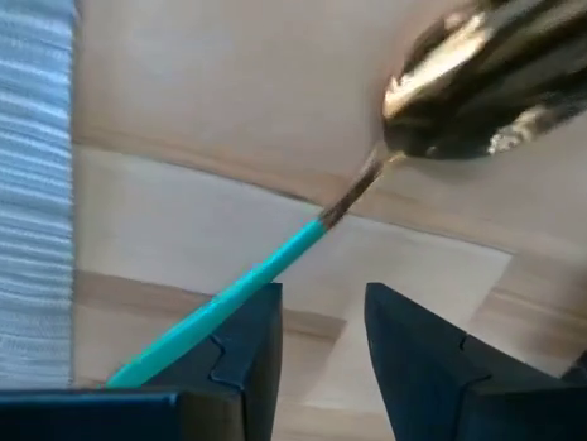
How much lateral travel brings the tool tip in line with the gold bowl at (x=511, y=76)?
Right by 33 mm
